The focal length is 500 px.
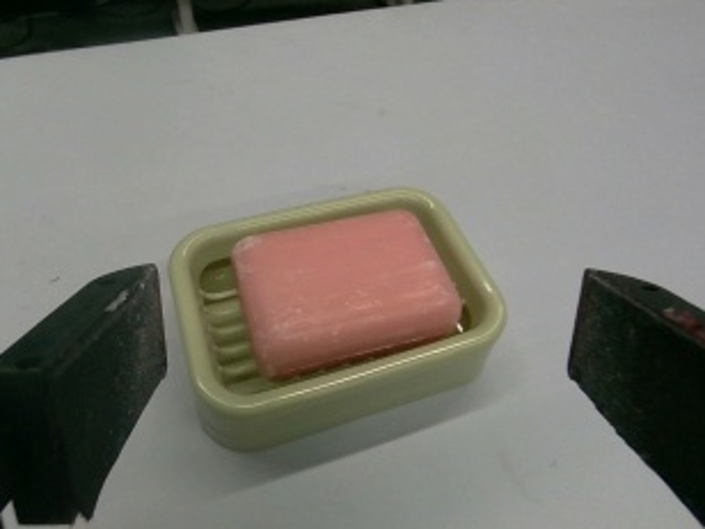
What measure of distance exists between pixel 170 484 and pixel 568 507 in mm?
144

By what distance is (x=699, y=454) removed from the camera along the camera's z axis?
0.07 meters

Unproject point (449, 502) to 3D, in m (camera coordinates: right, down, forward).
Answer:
(0.035, 0.086, 0.181)

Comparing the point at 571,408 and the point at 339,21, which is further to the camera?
the point at 339,21

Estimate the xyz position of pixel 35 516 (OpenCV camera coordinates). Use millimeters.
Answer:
(-43, 34, 64)

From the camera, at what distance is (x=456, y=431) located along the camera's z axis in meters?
0.20

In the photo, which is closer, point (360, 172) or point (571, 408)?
point (571, 408)

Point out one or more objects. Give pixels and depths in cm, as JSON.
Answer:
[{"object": "pale green soap dish", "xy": [472, 351], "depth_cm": 18.7}]

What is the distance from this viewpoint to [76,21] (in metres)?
1.39

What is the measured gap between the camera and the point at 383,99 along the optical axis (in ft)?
1.05

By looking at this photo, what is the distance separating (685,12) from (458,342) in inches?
16.94

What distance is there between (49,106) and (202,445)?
0.745ft

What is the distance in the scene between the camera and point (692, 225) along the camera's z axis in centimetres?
28.3

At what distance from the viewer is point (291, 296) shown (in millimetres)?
171

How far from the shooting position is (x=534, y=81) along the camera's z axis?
0.35m

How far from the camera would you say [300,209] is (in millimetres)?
214

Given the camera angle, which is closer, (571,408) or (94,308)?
(94,308)

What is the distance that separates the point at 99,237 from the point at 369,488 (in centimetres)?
16.7
